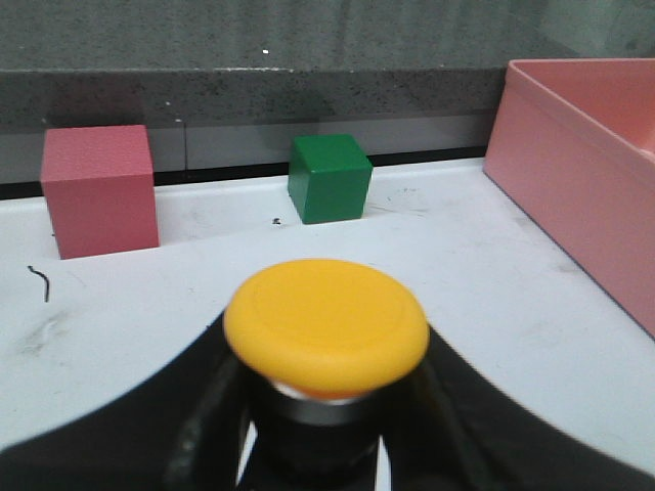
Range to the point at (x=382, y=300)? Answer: 0.098 meters
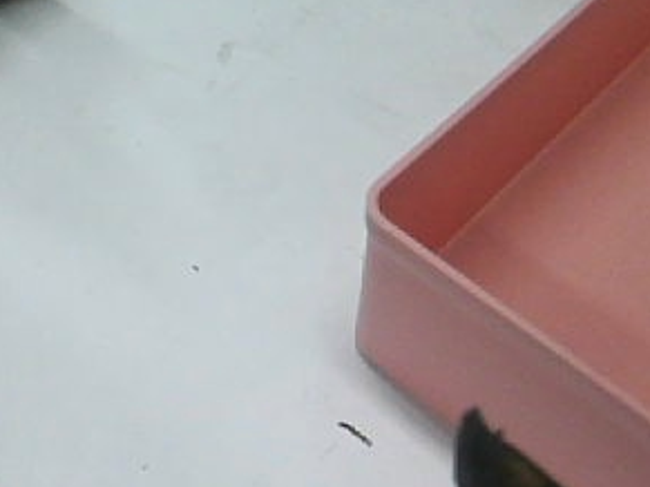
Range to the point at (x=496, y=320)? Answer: 0.382 meters
